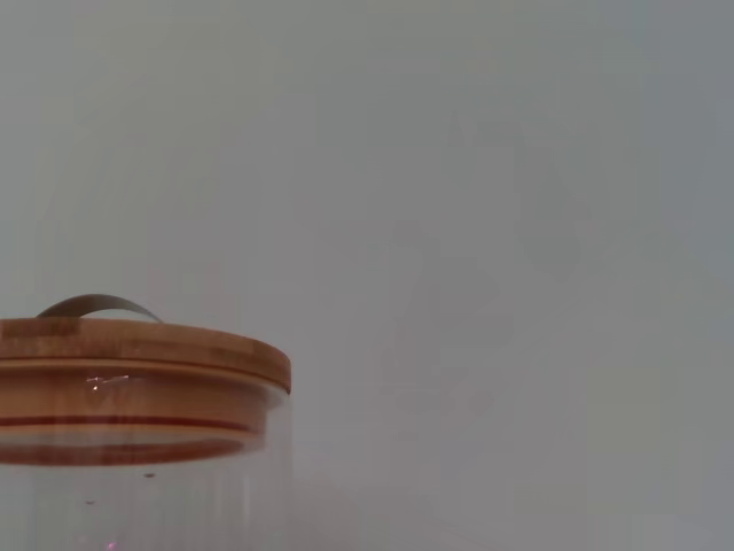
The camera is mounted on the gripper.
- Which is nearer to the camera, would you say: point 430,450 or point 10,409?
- Point 10,409, I think.
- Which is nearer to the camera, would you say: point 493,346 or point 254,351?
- Point 254,351, I think.
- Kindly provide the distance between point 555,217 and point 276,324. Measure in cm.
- Around 16.0 cm, point to point.
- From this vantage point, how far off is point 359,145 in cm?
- It's 38.5 cm away.
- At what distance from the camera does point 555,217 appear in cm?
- Its depth is about 35.6 cm.
